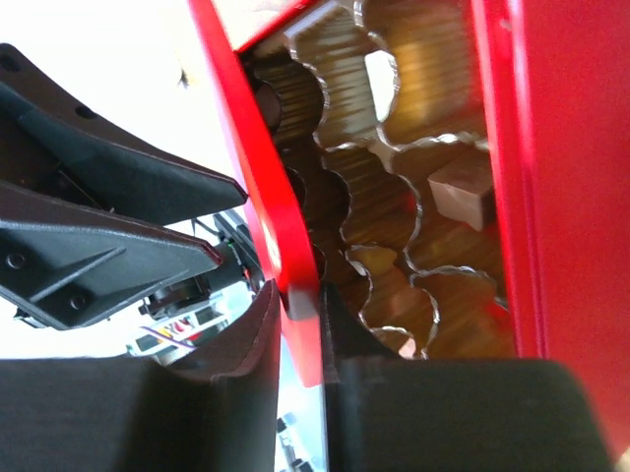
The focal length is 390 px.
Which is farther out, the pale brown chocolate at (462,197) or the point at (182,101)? The point at (182,101)
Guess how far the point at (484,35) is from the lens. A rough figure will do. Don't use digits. Seven centimetres
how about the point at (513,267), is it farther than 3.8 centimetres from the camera Yep
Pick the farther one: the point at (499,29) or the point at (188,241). The point at (188,241)
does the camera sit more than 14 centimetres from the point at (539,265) Nope
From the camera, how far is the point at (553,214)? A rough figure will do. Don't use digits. Eight centimetres
